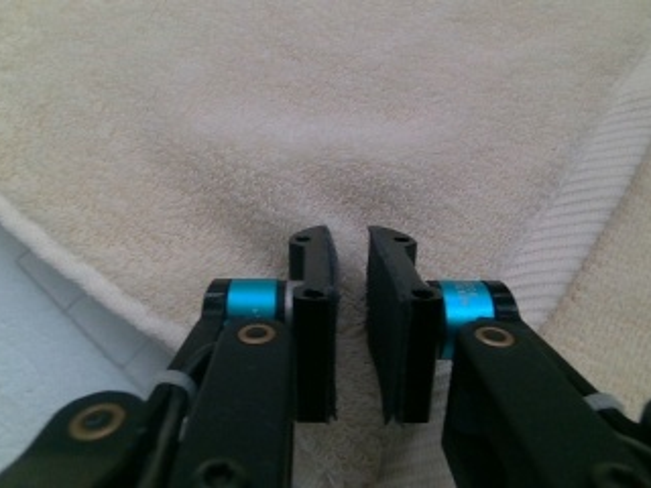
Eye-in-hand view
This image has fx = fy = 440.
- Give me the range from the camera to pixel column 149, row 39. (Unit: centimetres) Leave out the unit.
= 15.5
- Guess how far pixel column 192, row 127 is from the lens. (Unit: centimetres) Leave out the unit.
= 12.9
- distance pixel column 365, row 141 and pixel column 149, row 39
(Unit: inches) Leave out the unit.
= 3.5
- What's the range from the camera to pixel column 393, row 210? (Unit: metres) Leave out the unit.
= 0.117
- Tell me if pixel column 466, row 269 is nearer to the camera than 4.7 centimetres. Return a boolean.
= false
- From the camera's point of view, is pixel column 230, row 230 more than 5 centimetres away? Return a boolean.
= true
